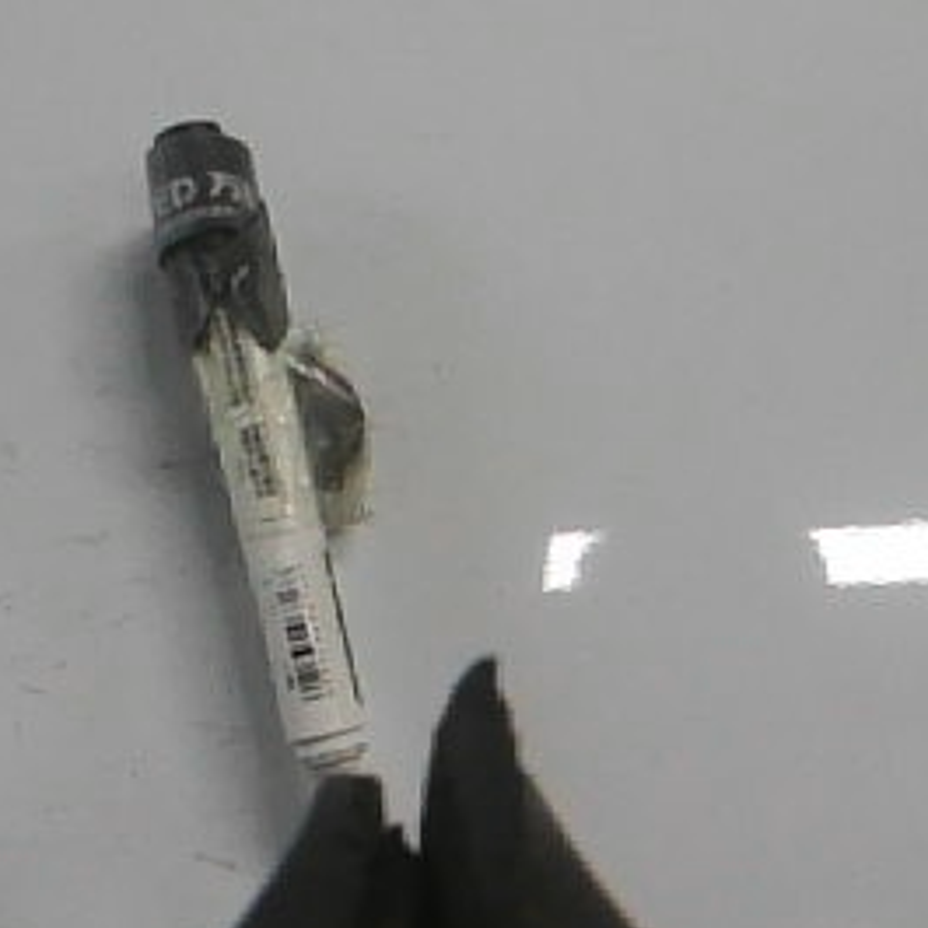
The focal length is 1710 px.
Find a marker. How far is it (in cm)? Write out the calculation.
Pixel: (208, 215)
Edge pixels: (217, 457), (306, 437)
Apparent size = sqrt((306 - 217)^2 + (457 - 437)^2) = 91 px
Actual size ≈ 1.6 cm
Distance from the camera = focal length * actual size / apparent size = 1710 * 1.6 / 91 = 30.1 cm
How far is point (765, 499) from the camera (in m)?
0.329
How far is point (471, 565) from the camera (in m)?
0.328
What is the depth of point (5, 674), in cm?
32.5
